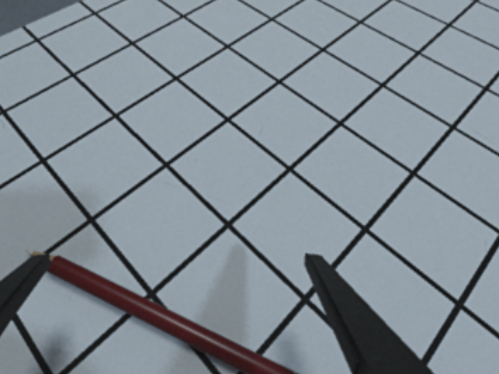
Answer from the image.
the pen camera distance - 0.12 metres.
required lateral move for the spot at pixel (409, 262) - Right.
fingertip aim correction toward the pen - Right 0.00 metres, down 0.04 metres.
the spot at pixel (319, 318) left or right of hand - Right.
range to the spot at pixel (245, 34) from gripper tips - 0.17 metres.
tool tip to the spot at pixel (319, 318) along axis - 0.02 metres.
